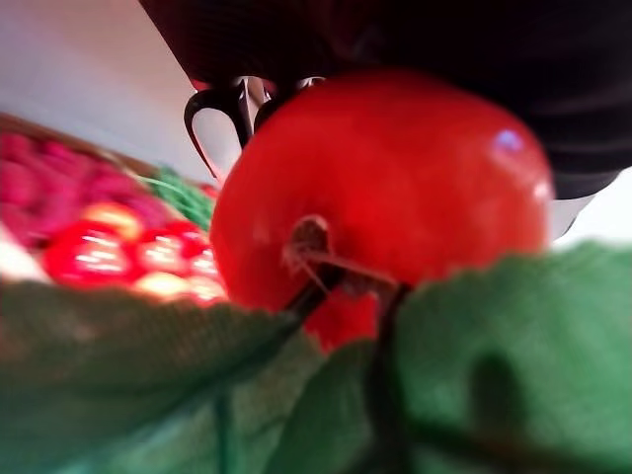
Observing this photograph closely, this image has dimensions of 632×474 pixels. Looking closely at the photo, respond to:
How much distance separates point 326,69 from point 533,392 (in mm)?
76

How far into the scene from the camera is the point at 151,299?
6.5 centimetres

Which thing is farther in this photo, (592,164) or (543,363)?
(592,164)

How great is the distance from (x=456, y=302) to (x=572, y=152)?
0.045m

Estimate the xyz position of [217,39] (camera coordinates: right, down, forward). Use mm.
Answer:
(-25, -49, 70)

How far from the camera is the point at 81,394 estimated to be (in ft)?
0.173

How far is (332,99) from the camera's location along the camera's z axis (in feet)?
0.221

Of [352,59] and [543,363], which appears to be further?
[352,59]

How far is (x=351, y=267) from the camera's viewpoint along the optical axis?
0.062m

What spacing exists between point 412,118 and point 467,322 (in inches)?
1.57

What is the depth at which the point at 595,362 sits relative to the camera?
0.042m

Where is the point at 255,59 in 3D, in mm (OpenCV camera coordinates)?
(-17, -46, 74)

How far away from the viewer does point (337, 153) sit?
65mm

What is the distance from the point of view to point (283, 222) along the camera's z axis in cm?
7.3

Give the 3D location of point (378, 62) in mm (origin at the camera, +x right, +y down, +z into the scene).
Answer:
(11, -39, 63)

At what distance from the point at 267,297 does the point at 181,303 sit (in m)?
0.020

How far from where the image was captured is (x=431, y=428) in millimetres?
46

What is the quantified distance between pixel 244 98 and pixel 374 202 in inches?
2.49

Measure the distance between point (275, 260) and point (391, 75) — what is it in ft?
0.161

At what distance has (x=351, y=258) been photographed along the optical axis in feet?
0.218

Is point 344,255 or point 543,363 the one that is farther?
point 344,255
